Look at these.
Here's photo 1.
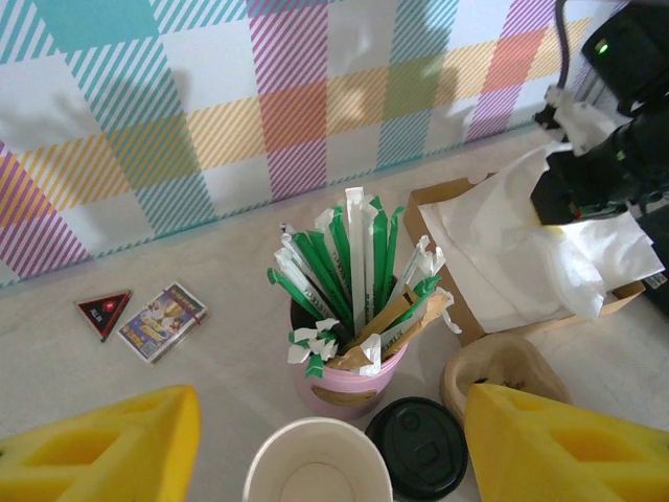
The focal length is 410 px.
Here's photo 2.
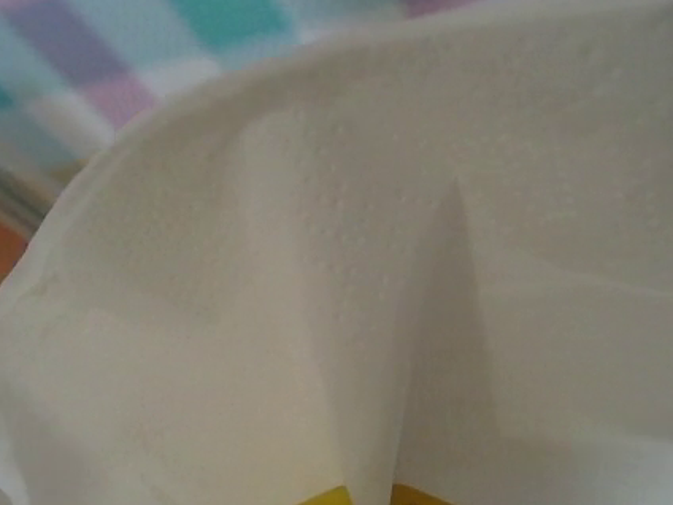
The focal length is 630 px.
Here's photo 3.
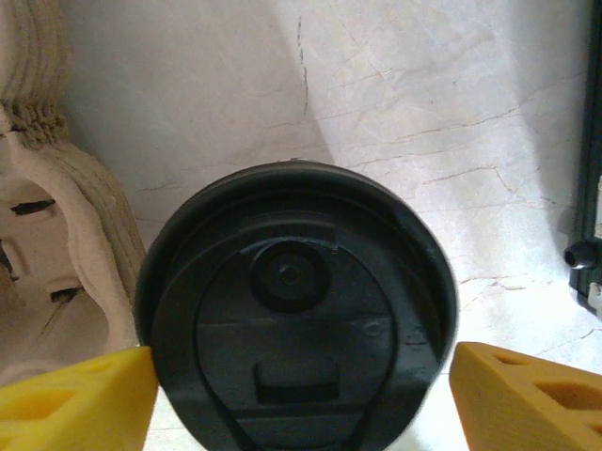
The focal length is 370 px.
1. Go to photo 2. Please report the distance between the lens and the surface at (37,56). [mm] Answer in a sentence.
Its depth is about 580 mm.
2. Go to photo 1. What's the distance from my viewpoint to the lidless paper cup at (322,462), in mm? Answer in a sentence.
Its depth is about 338 mm.
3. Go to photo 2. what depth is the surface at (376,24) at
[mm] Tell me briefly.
Estimated at 439 mm.
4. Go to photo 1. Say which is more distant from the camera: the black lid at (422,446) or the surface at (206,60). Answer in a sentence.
That's the surface at (206,60).
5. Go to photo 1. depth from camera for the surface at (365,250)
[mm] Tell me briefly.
About 340 mm from the camera.
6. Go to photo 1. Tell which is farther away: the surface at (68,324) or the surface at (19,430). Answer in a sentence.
The surface at (68,324) is the farther one.
